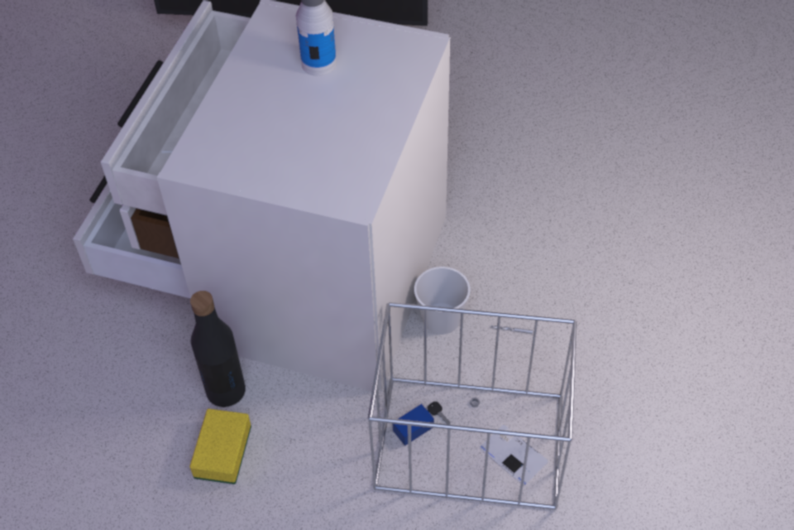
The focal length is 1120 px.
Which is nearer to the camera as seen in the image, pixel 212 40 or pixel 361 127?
pixel 361 127

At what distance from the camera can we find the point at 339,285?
147.5 centimetres

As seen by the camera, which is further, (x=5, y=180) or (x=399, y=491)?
(x=5, y=180)

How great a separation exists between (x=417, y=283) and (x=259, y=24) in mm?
445

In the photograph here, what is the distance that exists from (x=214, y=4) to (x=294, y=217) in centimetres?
81.7

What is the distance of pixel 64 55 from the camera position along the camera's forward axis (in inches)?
84.02

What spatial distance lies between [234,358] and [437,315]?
0.309 m

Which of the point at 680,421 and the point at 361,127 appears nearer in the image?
the point at 361,127

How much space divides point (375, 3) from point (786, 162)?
2.549 ft

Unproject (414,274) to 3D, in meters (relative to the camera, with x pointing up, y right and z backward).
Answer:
(-0.015, 0.027, -1.713)

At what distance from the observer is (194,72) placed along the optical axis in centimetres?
161.9

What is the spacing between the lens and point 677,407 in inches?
64.61

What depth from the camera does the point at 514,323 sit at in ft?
5.699

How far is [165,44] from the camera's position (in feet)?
7.045

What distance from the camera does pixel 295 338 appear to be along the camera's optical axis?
1.615m

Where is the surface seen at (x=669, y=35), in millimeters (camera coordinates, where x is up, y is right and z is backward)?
(438, 520, -2135)

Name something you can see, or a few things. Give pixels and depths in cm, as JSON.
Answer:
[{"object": "key", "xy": [437, 411], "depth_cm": 164.0}, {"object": "card", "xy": [514, 455], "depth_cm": 159.7}]

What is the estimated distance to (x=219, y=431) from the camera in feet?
5.220
